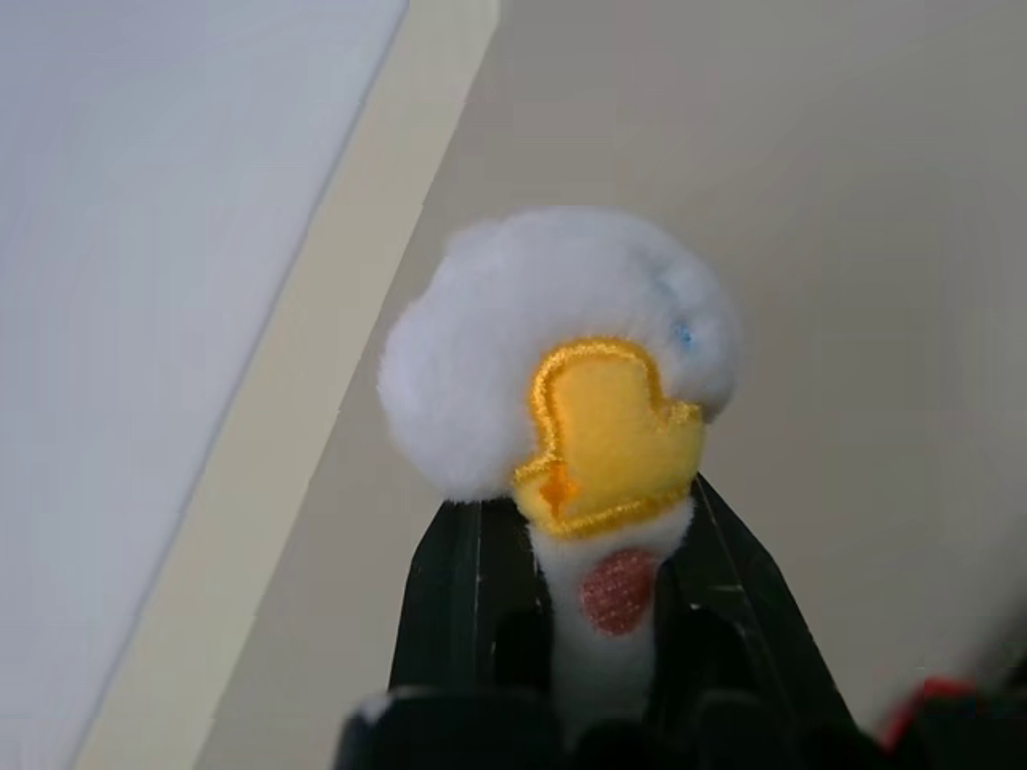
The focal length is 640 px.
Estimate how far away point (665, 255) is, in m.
0.072
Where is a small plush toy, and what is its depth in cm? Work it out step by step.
Location: (557, 372)
Edge pixels: (387, 415), (690, 498)
Span in the image = sqrt((690 - 387)**2 + (498 - 415)**2) = 314 px
Real span ~ 3.3 cm
Distance = focal length * real span / span in the image = 640 * 3.3 / 314 = 6.7 cm
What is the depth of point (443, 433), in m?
0.067
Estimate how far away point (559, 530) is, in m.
0.063
